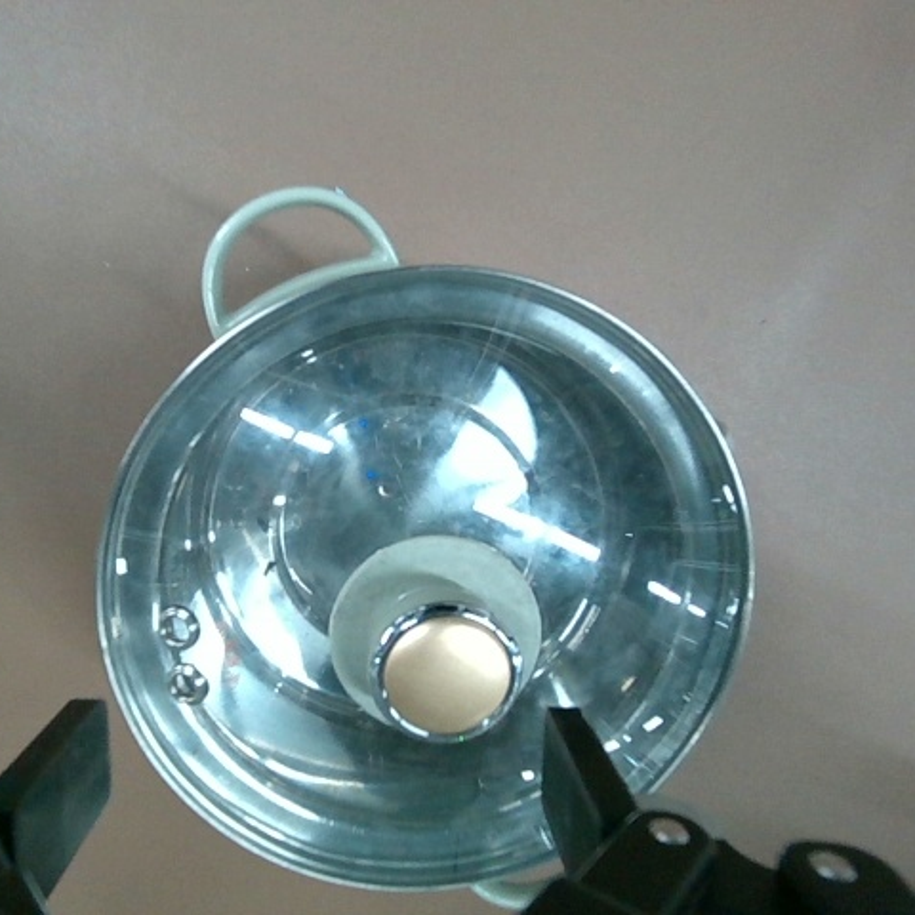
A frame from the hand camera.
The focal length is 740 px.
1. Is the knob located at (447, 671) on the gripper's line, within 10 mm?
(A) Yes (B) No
B
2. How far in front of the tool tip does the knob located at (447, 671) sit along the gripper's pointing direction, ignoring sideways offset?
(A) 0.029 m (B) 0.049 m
B
